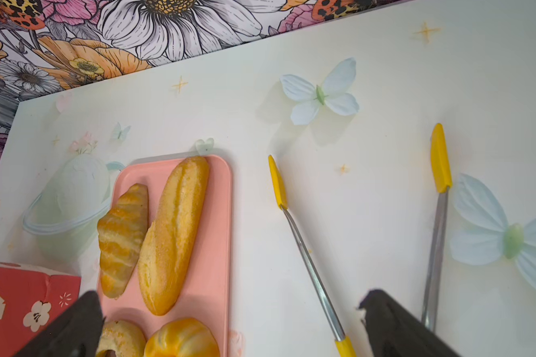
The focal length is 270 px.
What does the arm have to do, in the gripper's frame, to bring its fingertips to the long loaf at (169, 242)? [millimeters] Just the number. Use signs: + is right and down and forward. [-85, 172, 196]
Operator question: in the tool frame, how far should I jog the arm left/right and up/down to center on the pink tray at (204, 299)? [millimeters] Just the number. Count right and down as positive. [-40, 236]
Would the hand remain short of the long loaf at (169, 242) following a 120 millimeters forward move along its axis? yes
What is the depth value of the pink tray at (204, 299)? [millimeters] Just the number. 351
